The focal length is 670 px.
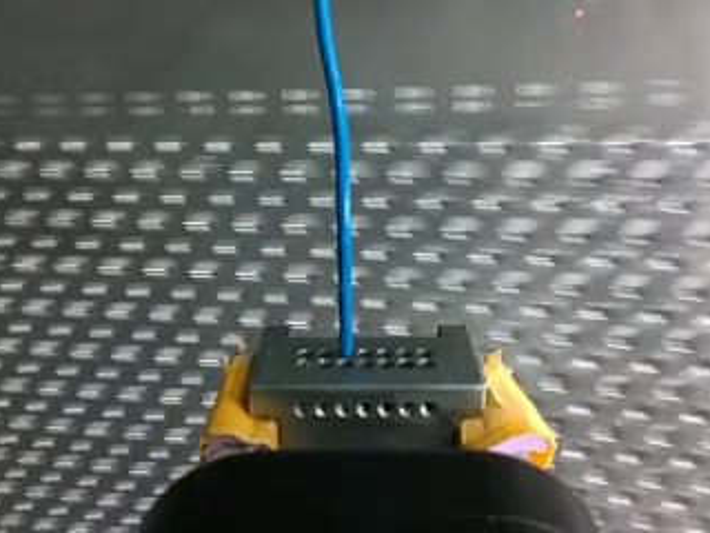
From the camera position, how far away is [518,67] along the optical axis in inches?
8.60

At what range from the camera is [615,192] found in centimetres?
22.5

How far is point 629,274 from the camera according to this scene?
23.3cm

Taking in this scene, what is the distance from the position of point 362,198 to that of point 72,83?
117 mm

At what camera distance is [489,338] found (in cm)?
25.2

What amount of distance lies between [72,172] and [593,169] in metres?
0.20

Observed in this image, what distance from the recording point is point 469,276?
245mm

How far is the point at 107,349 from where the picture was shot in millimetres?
290

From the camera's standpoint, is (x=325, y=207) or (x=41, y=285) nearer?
(x=325, y=207)

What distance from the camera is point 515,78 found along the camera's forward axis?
0.721 ft

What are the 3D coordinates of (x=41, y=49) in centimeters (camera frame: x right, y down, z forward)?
(-11.6, -8.0, 25.1)

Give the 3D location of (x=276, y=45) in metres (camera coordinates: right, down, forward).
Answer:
(-0.027, -0.076, 0.232)

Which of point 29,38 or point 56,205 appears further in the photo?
point 56,205

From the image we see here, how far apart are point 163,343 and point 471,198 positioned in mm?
143

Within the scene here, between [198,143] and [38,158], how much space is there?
6.9cm

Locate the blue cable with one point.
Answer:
[340, 223]

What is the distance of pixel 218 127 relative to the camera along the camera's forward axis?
0.808 ft

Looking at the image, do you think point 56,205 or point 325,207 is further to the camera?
point 56,205
